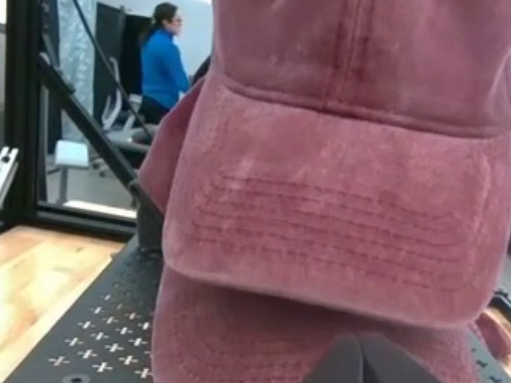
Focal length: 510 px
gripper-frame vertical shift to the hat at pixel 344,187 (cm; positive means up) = 2
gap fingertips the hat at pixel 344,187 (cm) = 7
